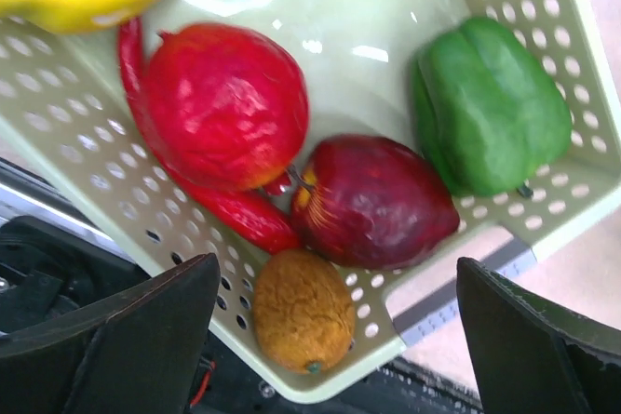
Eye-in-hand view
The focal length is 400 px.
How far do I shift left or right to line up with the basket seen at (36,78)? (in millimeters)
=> left by 122 millimeters
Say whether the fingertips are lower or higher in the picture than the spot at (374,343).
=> higher
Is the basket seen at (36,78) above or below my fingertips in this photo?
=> above
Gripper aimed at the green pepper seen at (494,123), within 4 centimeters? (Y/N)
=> N
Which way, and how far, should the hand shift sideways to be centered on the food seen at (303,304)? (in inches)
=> left by 0.7 inches
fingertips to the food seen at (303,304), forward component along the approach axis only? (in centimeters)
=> ~0.8 centimeters
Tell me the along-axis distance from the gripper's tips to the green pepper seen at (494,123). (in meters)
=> ~0.069 meters
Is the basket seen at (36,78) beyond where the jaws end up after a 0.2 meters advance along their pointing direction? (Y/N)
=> N
